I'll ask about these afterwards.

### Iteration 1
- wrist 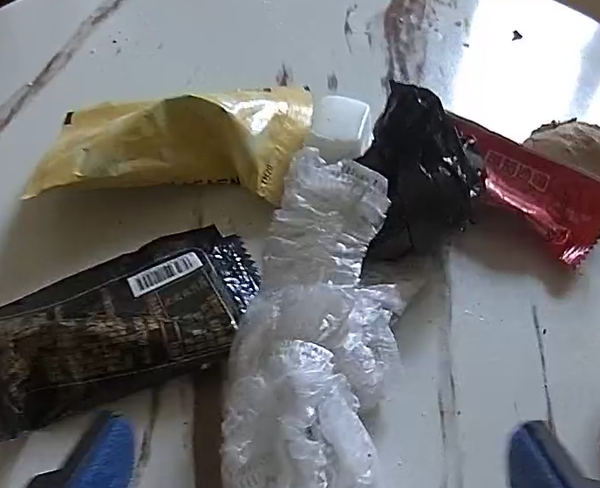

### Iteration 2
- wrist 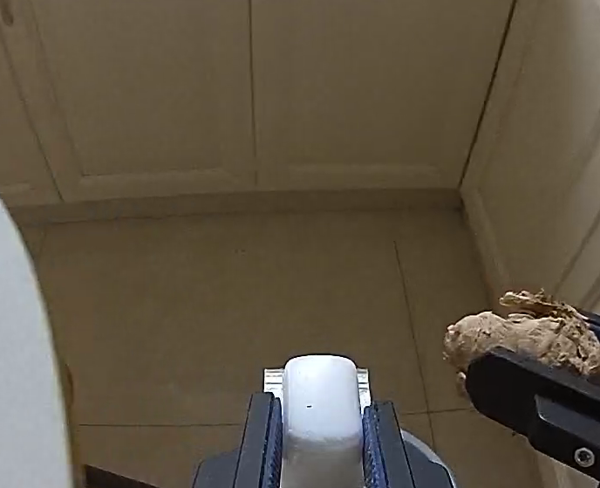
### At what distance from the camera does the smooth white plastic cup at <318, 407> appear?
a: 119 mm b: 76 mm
a

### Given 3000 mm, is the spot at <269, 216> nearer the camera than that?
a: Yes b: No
a

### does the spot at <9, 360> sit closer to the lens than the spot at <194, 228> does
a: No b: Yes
b

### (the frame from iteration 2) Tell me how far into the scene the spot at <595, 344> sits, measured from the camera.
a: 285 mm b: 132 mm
b

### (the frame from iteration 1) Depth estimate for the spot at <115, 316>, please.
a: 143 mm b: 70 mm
a

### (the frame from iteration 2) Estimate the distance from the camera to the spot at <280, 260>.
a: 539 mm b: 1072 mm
b

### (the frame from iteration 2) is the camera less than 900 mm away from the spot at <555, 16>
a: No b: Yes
b

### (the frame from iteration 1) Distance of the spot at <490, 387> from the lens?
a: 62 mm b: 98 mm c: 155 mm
c

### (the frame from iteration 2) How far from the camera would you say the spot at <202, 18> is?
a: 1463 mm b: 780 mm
b

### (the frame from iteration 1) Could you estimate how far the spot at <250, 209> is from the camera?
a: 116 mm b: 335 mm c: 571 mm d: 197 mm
d

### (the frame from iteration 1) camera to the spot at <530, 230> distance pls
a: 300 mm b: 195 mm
b

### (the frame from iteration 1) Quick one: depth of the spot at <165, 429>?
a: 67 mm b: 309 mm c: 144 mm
c

